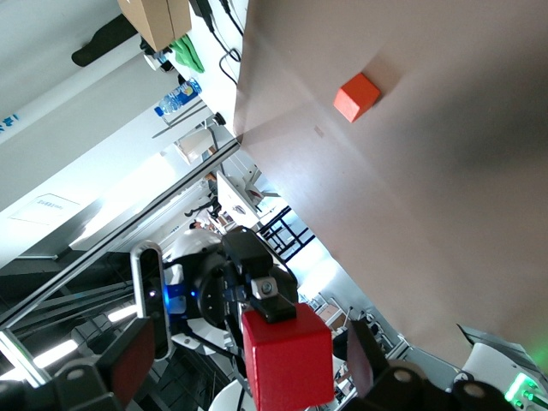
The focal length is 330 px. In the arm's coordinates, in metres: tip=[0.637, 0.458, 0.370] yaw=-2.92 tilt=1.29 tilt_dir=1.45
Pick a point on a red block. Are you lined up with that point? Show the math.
Red block: at (288, 353)
Going straight down, the gripper lands: right of the picture
Offset right in the picture: about 0.022 m (as if seen from straight overhead; perspective puts the point's pixel left of the landing spot)
Offset up in the picture: about -0.017 m
Picture right, in the arm's axes = (cos(yaw), sin(yaw)) = (cos(-2.92), sin(-2.92)) = (-0.976, -0.220)
Picture up, in the arm's axes = (-sin(yaw), cos(yaw)) = (0.220, -0.976)
Move = offset right * picture right + offset up * picture up = 0.022 * (-0.976, -0.220) + (-0.017) * (0.220, -0.976) = (-0.025, 0.012) m
Goal = tip + move = (0.637, 0.458) + (-0.025, 0.012) = (0.612, 0.470) m
Distance to move = sqrt((-0.025)^2 + 0.012^2) = 0.028 m
Lined up (within 0.02 m)? 0.028 >= 0.02, so no
